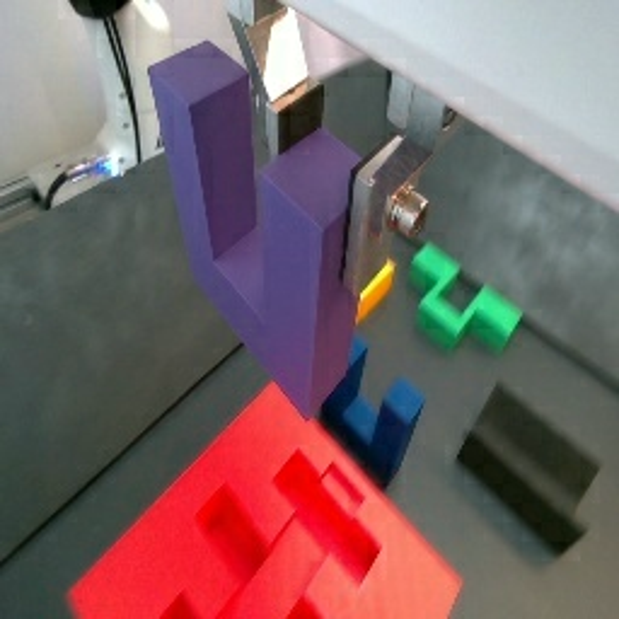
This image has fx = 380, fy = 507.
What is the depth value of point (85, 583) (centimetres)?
It's 30.2 centimetres away.
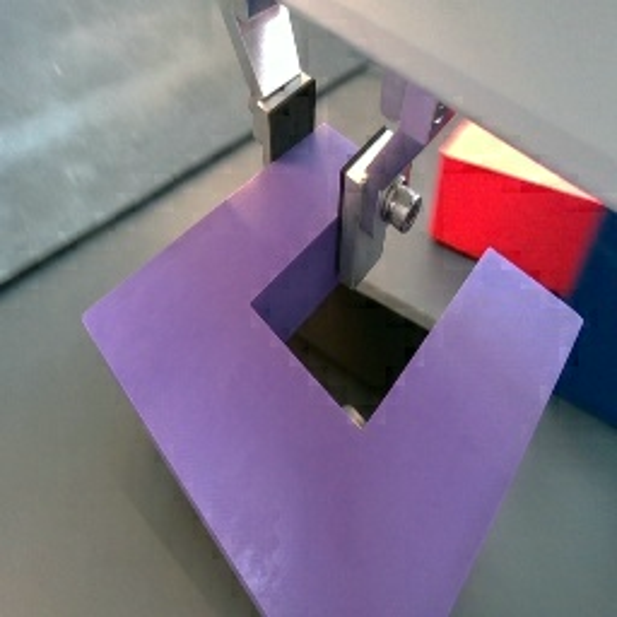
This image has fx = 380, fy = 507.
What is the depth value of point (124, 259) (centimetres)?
It's 28.5 centimetres away.
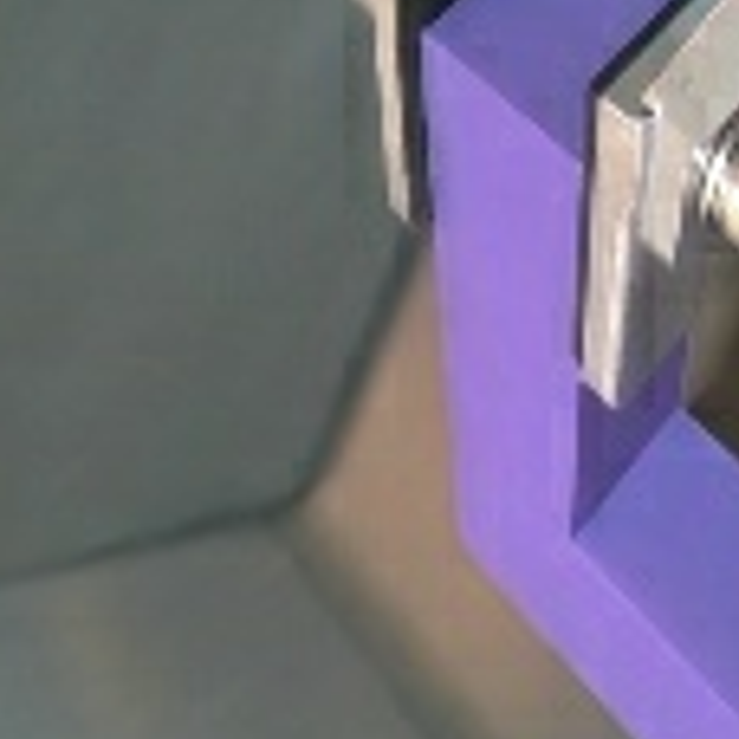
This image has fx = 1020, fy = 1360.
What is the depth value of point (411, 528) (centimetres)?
It's 51.0 centimetres away.
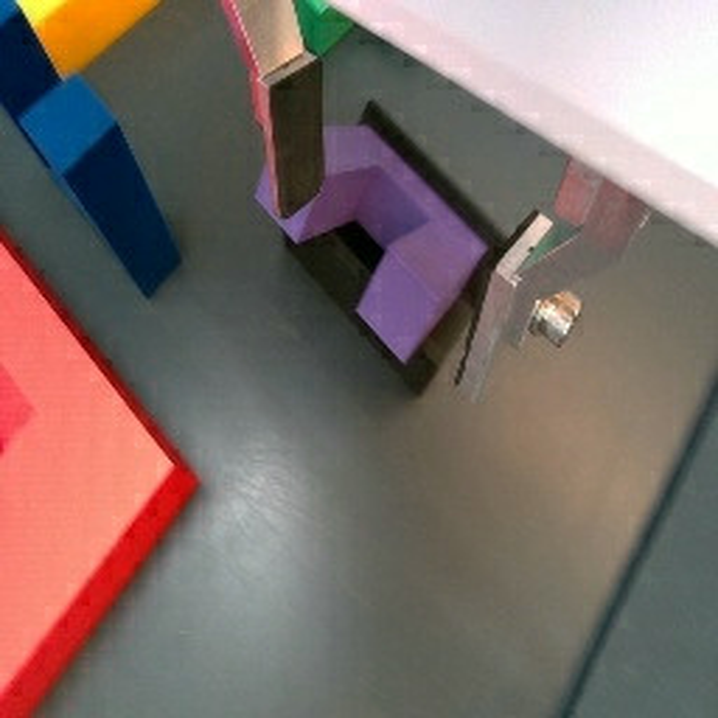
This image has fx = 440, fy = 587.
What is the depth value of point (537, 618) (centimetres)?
It's 25.4 centimetres away.
